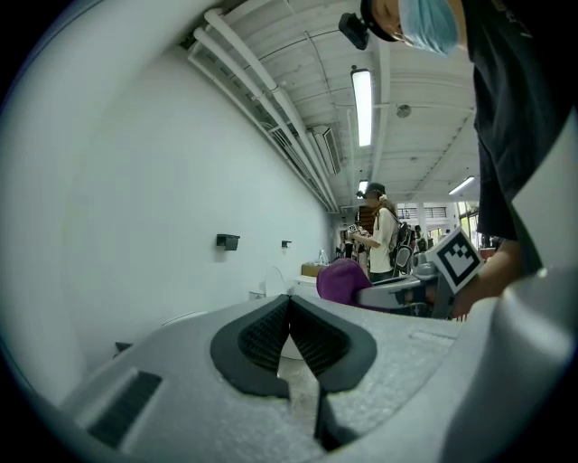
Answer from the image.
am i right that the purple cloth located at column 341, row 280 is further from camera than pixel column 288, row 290 Nope
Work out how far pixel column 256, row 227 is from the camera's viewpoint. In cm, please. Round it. 158 cm
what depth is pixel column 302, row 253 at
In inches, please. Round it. 115 in
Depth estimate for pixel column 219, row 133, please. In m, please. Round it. 1.05 m
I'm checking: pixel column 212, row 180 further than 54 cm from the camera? Yep
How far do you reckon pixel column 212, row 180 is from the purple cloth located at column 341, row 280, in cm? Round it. 124 cm
